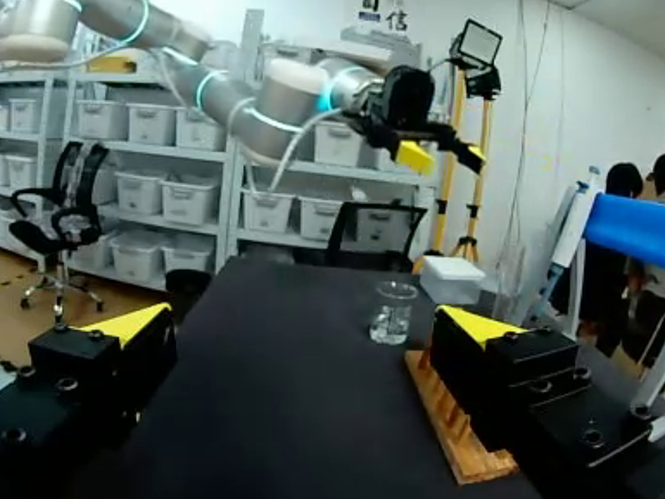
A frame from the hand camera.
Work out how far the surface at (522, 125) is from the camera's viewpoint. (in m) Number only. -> 2.45
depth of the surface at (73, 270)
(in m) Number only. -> 2.11
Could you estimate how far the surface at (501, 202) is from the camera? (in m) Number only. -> 2.58
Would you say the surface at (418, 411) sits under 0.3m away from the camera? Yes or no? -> No
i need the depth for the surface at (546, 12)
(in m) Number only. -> 2.22
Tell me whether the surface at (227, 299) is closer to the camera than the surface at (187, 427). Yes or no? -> No
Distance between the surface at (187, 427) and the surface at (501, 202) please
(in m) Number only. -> 2.73
